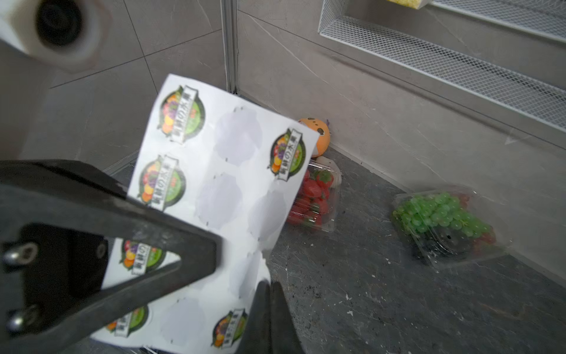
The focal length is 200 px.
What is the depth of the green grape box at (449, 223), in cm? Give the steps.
Physical size: about 15.8 cm
Endpoints: (442, 188), (458, 264)
Size in pixels = sqrt((458 - 442)^2 + (264 - 188)^2) = 78 px
Distance = focal length * physical size / size in pixels = 200 * 15.8 / 78 = 40.5 cm
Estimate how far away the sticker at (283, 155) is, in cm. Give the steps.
Physical size: about 1.6 cm
Endpoints: (270, 155), (305, 155)
Size in pixels = 305 - 270 = 35 px
Distance = focal length * physical size / size in pixels = 200 * 1.6 / 35 = 9.1 cm
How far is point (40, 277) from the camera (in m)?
0.070
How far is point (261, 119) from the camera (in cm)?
8.7
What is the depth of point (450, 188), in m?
0.473
